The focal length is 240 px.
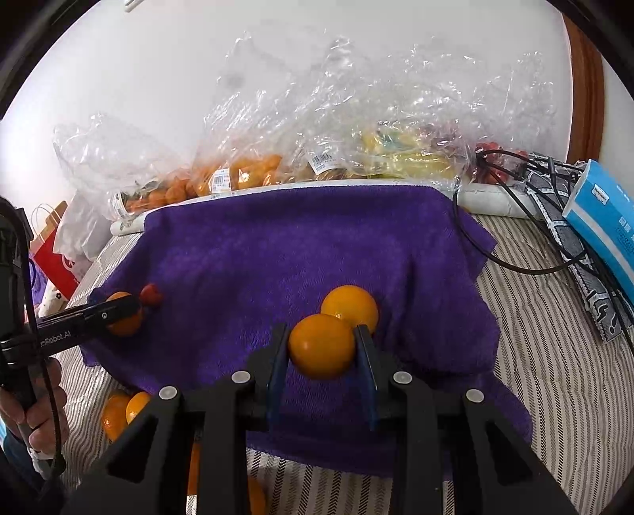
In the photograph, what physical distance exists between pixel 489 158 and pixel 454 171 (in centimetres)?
6.8

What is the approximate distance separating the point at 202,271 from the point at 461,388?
0.23 m

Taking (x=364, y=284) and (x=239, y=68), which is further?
(x=239, y=68)

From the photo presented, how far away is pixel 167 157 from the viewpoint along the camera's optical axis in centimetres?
34.1

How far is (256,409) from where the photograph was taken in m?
0.07

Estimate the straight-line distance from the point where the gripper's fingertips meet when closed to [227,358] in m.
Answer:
0.07

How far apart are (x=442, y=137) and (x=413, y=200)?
0.07m

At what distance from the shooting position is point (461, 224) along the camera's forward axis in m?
0.18

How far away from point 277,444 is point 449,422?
0.233ft

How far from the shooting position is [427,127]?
0.20 meters

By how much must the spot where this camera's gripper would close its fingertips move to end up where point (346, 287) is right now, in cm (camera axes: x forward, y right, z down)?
(1.3, 1.3, -2.6)

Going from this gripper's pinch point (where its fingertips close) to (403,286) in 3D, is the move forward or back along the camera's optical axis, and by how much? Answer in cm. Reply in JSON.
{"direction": "forward", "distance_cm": 2.9}

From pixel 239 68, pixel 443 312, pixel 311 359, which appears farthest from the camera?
pixel 239 68

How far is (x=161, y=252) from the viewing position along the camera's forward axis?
254mm

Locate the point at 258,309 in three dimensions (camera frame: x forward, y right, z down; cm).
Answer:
(17.9, -4.8, 3.0)

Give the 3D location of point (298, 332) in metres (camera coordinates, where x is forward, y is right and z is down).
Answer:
(0.105, -0.010, 0.028)

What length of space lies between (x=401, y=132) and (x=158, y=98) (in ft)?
1.24

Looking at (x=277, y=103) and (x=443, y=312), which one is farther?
(x=277, y=103)

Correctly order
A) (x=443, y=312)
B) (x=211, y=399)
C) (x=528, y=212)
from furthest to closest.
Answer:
(x=528, y=212), (x=443, y=312), (x=211, y=399)

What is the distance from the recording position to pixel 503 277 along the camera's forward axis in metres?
0.16

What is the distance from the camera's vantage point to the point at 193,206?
0.865 ft

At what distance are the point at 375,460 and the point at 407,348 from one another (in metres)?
0.07

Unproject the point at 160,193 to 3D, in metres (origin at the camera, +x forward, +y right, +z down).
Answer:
(0.352, -0.289, -0.135)

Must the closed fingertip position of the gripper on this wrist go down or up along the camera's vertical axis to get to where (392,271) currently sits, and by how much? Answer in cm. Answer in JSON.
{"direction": "up", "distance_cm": 3.5}

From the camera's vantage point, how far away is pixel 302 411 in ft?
0.39

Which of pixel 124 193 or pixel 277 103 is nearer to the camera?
pixel 277 103

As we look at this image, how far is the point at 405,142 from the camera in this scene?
0.21 m
